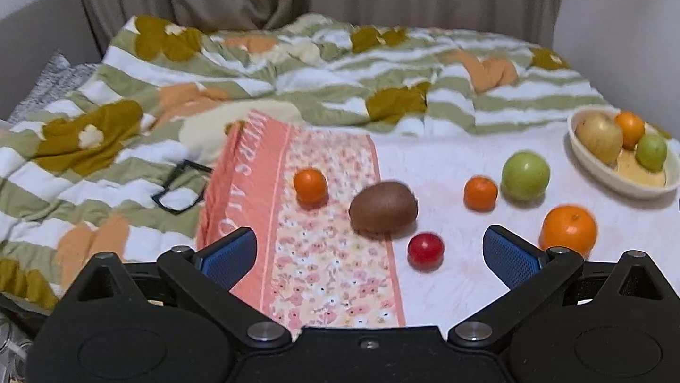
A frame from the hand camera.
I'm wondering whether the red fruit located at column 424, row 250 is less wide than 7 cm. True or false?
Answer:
True
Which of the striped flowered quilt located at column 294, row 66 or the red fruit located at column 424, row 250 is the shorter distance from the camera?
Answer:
The closer one is the red fruit.
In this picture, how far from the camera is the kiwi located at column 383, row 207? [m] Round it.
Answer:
Depth: 0.32 m.
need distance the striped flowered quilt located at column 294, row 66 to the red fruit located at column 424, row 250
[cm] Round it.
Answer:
Just about 79 cm.
